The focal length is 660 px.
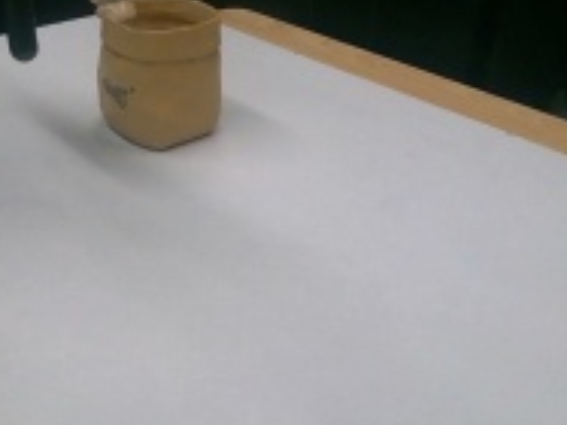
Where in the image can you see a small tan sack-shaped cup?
(159, 74)

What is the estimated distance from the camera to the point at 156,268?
30.9 cm

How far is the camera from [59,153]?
39.3 centimetres

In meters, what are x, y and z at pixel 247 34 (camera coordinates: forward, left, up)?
(0.654, 0.038, 0.178)

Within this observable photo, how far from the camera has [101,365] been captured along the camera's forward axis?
255 millimetres

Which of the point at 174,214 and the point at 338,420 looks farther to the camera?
the point at 174,214

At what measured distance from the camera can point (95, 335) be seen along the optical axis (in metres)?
0.27

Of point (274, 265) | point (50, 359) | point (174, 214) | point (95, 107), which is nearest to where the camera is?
point (50, 359)

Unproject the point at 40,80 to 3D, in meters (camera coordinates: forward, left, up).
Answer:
(0.487, 0.187, 0.102)

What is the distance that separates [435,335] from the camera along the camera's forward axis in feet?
0.94

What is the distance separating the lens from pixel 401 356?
0.901 ft

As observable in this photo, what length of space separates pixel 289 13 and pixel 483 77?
18.61 inches

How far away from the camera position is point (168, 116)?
1.293ft

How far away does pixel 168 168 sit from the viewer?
389 mm

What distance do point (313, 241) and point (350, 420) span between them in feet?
0.36

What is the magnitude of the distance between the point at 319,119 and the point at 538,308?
0.676 ft

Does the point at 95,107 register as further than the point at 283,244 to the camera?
Yes

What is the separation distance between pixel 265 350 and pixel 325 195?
12.7cm
